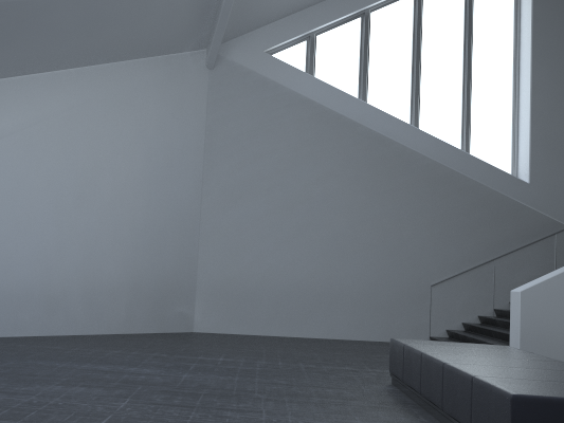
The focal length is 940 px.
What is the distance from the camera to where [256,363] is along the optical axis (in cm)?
1370

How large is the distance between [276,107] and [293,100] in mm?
415

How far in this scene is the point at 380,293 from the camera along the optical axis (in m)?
20.9

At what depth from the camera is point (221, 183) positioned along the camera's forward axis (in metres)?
19.9

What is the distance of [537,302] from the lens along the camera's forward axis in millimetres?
14444

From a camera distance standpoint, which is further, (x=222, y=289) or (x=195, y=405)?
(x=222, y=289)

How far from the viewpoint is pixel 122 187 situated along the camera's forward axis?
57.5 ft

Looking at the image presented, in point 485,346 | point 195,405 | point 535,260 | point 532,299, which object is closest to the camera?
point 195,405

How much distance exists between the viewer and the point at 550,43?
22.4 m

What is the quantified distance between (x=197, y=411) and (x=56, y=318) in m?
8.12

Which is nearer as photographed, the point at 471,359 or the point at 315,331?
the point at 471,359

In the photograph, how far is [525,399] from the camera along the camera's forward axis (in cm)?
663

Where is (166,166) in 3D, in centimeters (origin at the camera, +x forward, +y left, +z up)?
(1871, 231, 90)

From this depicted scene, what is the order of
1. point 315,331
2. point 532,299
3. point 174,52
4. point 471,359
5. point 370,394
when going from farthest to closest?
point 315,331
point 174,52
point 532,299
point 370,394
point 471,359

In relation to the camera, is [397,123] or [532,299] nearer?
[532,299]

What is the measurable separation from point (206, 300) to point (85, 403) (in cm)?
1115

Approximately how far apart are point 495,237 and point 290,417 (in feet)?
45.6

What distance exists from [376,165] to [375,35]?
3.16 meters

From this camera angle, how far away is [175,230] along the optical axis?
62.3ft

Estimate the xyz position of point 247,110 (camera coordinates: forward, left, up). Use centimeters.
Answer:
(2017, 75, 218)

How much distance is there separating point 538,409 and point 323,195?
46.2 feet

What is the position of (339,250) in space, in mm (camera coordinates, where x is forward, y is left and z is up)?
(20620, -1215, -823)

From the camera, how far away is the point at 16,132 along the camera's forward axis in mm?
15167
